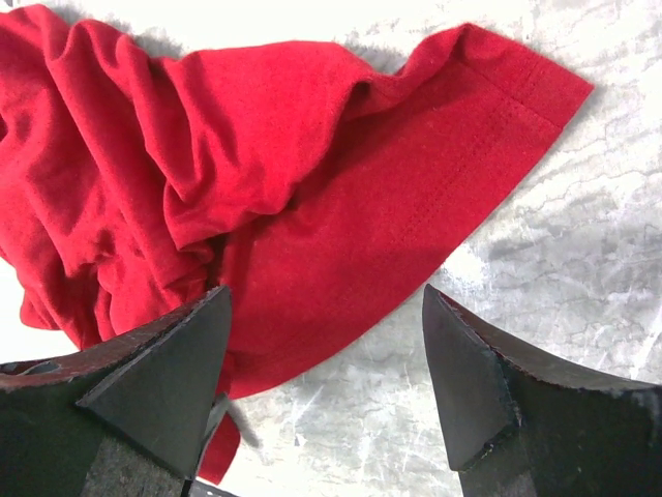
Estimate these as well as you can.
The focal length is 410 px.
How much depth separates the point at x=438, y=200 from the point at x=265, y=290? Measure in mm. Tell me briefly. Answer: My estimate is 67 mm.
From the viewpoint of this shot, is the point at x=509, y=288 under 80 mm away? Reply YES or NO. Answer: NO
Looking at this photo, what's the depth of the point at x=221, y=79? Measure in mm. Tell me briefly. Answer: Roughly 209 mm from the viewpoint.
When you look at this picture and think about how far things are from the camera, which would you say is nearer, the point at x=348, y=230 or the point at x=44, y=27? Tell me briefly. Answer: The point at x=348, y=230 is nearer the lens.
